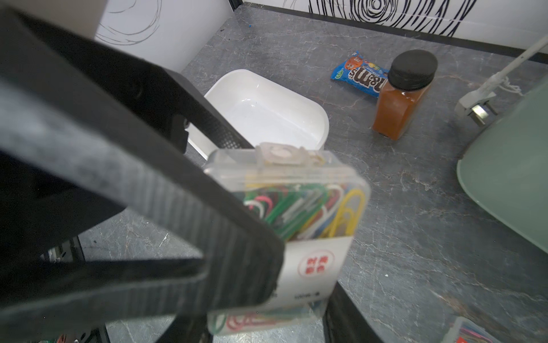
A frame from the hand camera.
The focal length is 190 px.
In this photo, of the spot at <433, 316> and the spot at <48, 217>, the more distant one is the spot at <433, 316>.
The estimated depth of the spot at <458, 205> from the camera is 23.3 centimeters.
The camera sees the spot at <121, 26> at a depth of 47.0 centimeters.
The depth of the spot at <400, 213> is 25.0 centimeters.
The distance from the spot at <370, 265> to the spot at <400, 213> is 7.4 centimeters.
